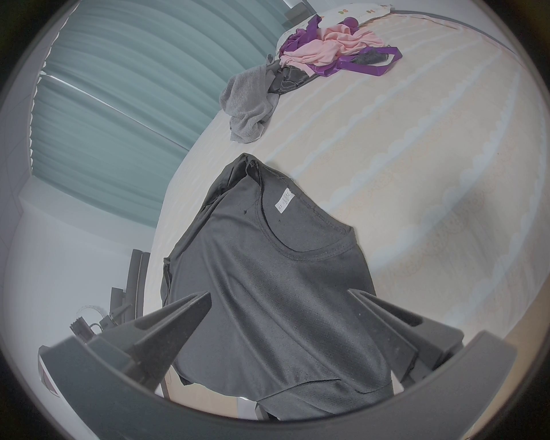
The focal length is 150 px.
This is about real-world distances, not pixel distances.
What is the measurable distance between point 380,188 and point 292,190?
0.347 feet

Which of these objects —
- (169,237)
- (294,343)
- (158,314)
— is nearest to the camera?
(158,314)

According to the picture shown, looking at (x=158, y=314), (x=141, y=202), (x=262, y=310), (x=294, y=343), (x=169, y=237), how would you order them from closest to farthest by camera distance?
(x=158, y=314) → (x=294, y=343) → (x=262, y=310) → (x=169, y=237) → (x=141, y=202)

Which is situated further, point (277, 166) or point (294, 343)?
point (277, 166)

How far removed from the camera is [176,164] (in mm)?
1491

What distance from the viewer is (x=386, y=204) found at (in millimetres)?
119

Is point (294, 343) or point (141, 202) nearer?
point (294, 343)

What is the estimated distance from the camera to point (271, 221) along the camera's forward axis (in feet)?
0.67

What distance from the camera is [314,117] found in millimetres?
223

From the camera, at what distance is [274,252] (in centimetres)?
18.2

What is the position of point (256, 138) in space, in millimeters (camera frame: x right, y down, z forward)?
(-42, -188, 319)

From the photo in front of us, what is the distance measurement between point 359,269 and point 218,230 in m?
0.25

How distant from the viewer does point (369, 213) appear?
0.419 ft

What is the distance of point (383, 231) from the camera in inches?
4.54

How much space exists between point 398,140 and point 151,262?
119.5 centimetres

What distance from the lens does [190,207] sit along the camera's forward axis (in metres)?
0.47

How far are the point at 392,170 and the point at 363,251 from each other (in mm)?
89

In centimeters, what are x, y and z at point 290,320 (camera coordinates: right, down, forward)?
(1.6, 10.4, 13.5)

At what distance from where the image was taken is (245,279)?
0.20 metres

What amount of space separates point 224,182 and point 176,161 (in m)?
1.68

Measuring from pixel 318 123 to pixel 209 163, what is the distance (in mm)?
428

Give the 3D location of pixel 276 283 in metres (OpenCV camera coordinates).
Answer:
(0.002, 0.074, 0.166)
